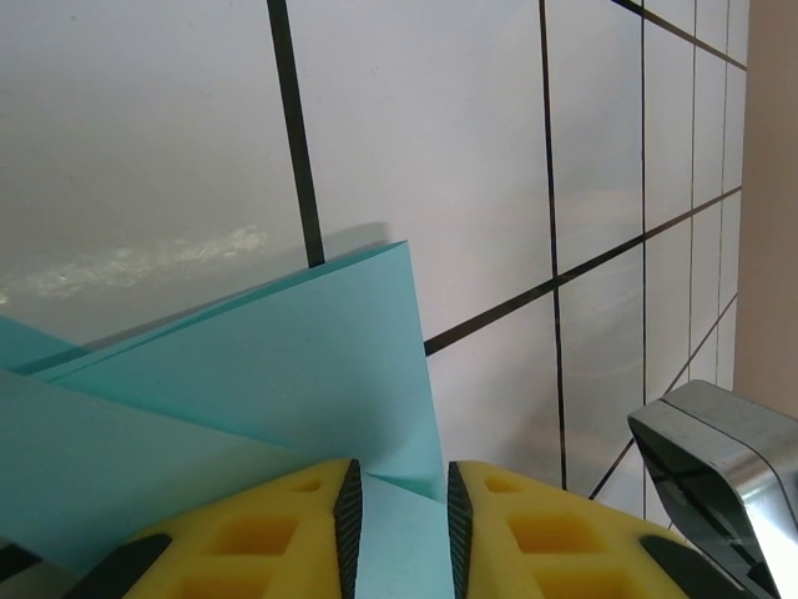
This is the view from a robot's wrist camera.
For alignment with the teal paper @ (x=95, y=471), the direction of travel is left.
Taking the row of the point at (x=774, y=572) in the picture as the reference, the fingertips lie above it.
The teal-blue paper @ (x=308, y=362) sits 0.030 m from the gripper's fingertips.
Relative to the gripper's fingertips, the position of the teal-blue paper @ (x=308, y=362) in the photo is higher.
